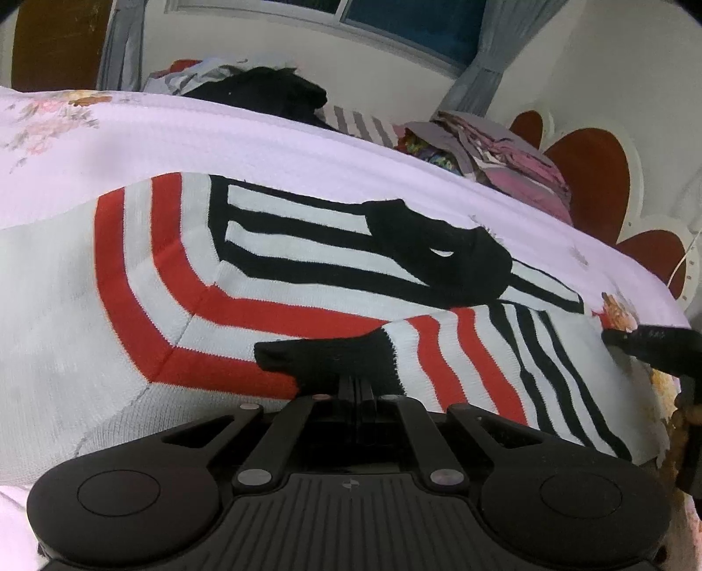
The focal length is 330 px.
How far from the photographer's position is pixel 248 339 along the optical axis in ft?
0.499

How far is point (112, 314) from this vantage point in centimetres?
12.7

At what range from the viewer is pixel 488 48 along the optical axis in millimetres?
1212

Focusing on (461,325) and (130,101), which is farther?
(130,101)

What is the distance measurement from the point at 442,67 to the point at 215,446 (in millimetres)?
1942

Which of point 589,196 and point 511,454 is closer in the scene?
point 511,454

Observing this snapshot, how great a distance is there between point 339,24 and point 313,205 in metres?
1.624

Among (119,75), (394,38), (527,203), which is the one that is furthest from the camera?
(394,38)

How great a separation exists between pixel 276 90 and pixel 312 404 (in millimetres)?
1098

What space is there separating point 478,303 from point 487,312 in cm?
2.3

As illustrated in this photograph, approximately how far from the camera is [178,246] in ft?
0.551

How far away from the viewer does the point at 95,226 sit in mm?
145

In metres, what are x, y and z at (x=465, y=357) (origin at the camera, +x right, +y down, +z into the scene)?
(0.066, 0.031, 0.183)

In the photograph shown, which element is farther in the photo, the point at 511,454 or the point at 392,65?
the point at 392,65

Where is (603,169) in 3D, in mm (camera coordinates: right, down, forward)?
(1057, -562, 985)

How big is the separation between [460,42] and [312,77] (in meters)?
0.850

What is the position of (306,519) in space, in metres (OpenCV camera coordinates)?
(-0.008, 0.038, 0.048)

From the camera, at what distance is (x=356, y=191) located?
0.289 m

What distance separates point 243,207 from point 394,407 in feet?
0.554

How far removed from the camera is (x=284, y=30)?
1172mm

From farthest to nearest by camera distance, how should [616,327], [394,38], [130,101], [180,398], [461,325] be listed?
[394,38], [616,327], [130,101], [461,325], [180,398]

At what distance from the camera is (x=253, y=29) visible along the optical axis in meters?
1.132

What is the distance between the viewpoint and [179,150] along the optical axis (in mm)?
245
